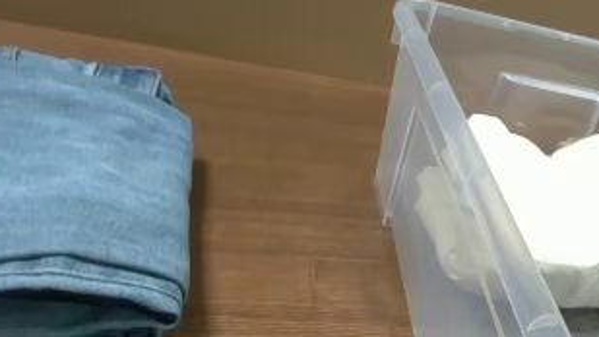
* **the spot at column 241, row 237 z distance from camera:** 38.9 cm
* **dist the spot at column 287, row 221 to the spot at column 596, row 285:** 19.2 cm
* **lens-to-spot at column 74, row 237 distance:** 29.5 cm
